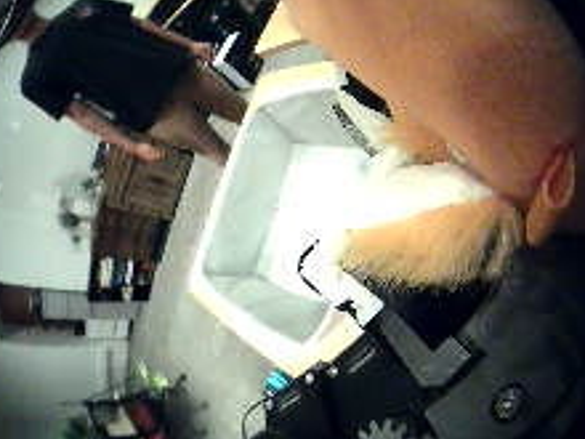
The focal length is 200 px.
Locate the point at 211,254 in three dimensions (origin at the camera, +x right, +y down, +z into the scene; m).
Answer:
(-0.141, 0.061, 0.328)

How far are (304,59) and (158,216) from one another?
7.315ft

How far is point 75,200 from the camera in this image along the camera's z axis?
1.293 m

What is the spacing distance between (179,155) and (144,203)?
26.44 inches

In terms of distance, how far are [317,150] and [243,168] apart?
172 mm

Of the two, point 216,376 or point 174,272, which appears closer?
point 216,376

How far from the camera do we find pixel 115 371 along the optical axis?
1.937 meters

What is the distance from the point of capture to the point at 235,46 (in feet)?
5.334

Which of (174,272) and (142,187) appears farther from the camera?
(174,272)

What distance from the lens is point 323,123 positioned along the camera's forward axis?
0.344m

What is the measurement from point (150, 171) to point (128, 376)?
11.409ft

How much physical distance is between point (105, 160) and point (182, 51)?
167.9 centimetres

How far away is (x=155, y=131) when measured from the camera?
723 millimetres

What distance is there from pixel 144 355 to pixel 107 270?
4.681 feet

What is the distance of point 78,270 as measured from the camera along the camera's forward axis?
139.6 cm

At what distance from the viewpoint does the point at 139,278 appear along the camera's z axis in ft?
6.502

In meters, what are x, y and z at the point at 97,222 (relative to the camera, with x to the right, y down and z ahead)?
(-1.897, 0.016, 1.386)

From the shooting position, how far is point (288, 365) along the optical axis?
36.4 centimetres

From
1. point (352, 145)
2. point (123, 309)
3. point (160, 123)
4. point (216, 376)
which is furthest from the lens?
point (123, 309)

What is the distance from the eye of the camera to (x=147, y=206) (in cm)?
180.3

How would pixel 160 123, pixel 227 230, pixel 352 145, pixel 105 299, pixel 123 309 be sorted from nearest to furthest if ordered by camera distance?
pixel 227 230 → pixel 352 145 → pixel 160 123 → pixel 105 299 → pixel 123 309

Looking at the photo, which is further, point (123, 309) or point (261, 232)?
point (123, 309)

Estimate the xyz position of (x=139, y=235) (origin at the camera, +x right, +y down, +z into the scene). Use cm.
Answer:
(-167.8, 17.5, 181.0)
